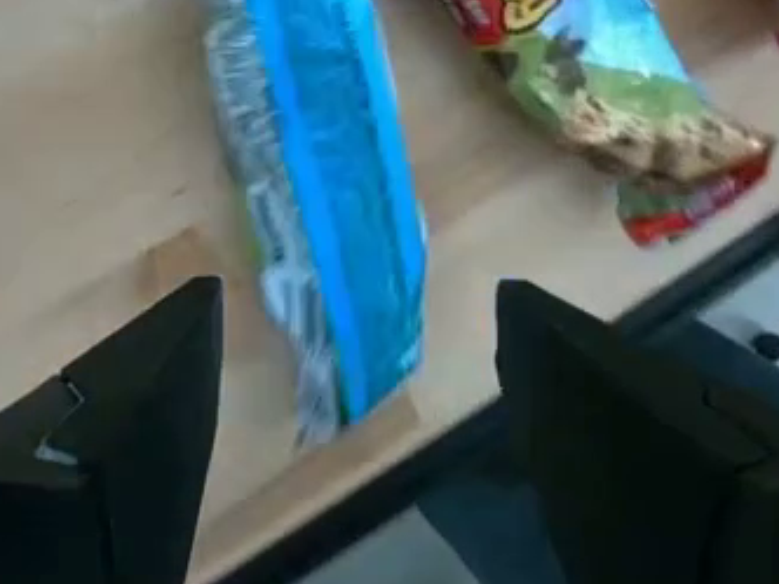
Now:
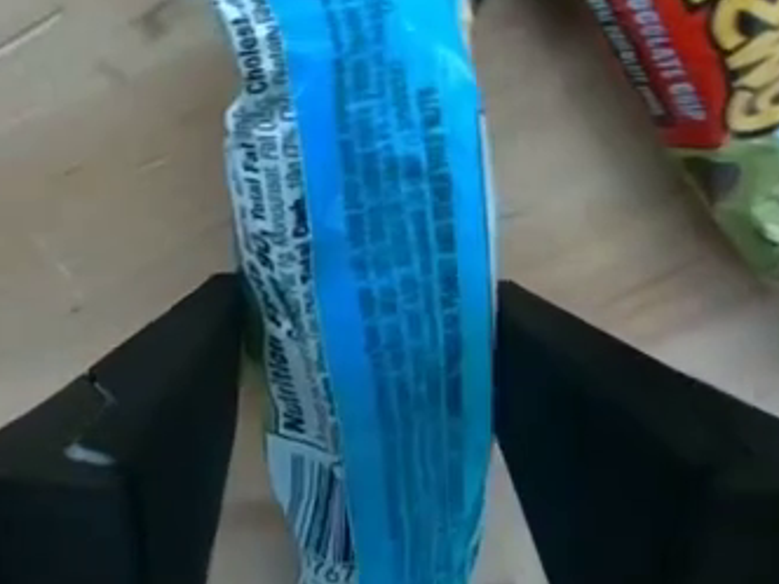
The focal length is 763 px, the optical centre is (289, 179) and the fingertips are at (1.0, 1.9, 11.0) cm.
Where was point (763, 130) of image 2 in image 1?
[528, 27]
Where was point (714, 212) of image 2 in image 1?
[508, 87]
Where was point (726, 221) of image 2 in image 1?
[516, 93]
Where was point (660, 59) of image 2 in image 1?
out of view
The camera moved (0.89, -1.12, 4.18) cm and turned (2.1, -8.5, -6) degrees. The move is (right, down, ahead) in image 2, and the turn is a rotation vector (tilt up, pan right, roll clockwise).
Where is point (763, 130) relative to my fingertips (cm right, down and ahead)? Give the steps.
In image 1: (528, 27)
Lens distortion: small
Corrected for the turn = (528, 27) rotated by (-2.1, 8.5, 6) degrees = (672, 81)
Disparity in x = 672 - 763 = -91 px
Pixels from centre = 672 - 289 = 383 px
Depth = (focal length × move right - pixels from centre × move ahead) / disparity = (763 × 0.89 - 383 × 4.18) / (-91) = (679.07 - 1600.94) / (-91) = -921.87 / (-91) = 10.1 cm
Right of the camera = (x - centre x) × depth / focal length = (763 - 289) × 10.1 / 763 = 6.3 cm
Down from the camera = (y - centre y) × depth / focal length = (130 - 179) × 10.1 / 763 = -0.6 cm
Offset = (right, down, depth) - fingertips = (6.3, -0.6, 10.1) - (1.0, 1.9, 11.0) = (5.3, -2.5, -0.9) cm
Between the fingers? no
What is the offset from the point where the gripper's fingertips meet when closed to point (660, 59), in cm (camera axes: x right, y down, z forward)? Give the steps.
In image 1: out of view, so can't triangulate
Depth ≈ 9.0 cm
Right of the camera = (x - centre x) × depth / focal length = (660 - 289) × 9.0 / 763 = 4.4 cm
Down from the camera = (y - centre y) × depth / focal length = (59 - 179) × 9.0 / 763 = -1.4 cm
Offset = (right, down, depth) - fingertips = (4.4, -1.4, 9.0) - (1.0, 1.9, 11.0) = (3.4, -3.3, -2.0) cm
Between the fingers? no
